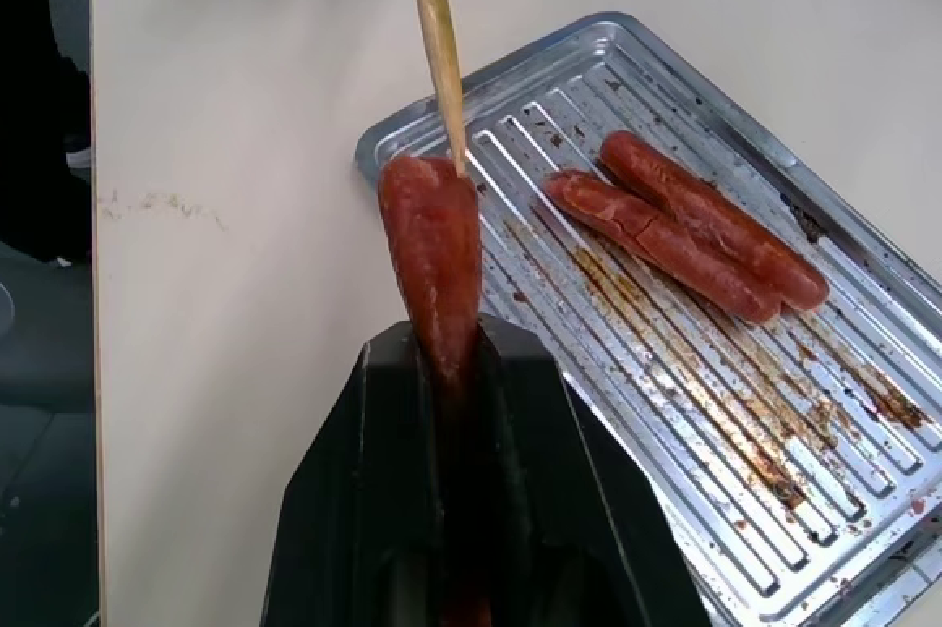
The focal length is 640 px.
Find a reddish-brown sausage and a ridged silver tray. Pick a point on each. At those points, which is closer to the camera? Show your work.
Reddish-brown sausage: pixel (428, 206), depth ≈ 9.4 cm
Ridged silver tray: pixel (785, 438), depth ≈ 20.9 cm
Depths: 9.4 < 20.9
Closer: reddish-brown sausage
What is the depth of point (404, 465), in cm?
6.1
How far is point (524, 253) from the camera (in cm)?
23.6
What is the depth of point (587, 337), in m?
0.225
